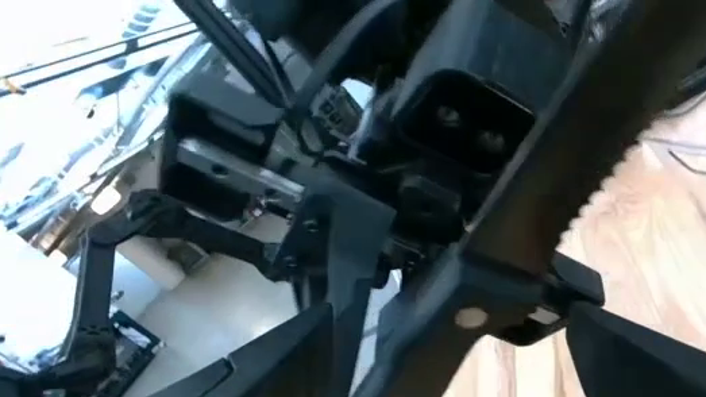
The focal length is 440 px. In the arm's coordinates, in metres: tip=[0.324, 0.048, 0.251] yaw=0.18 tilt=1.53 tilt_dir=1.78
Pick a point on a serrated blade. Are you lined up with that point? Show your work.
Serrated blade: at (616, 89)
Spot straight below the gripper: below the image
Error right in the image ≈ 0.055 m
Error up in the image ≈ -0.016 m (measured parallel to the ground, though from here the point appears above the landing spot)
Image right, in the arm's axes = (cos(yaw), sin(yaw)) = (cos(0.18), sin(0.18)) = (0.984, 0.179)
Image up, in the arm's axes = (-sin(yaw), cos(yaw)) = (-0.179, 0.984)
Move = error right × image right + error up × image up = 0.055 × (0.984, 0.179) + (-0.016) × (-0.179, 0.984) = (0.057, -0.006) m
Goal = tip + move = (0.324, 0.048) + (0.057, -0.006) = (0.381, 0.042) m
Distance to move = √(0.057² + (-0.006)²) = 0.057 m
Lined up (within 0.02 m)? 0.057 ≥ 0.02, so no
